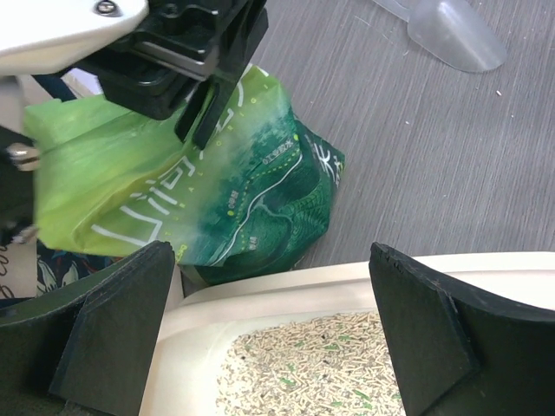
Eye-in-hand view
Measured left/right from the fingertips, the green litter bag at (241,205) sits 2.4 centimetres to the left.
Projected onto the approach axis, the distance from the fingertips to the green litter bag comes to 8.8 centimetres.
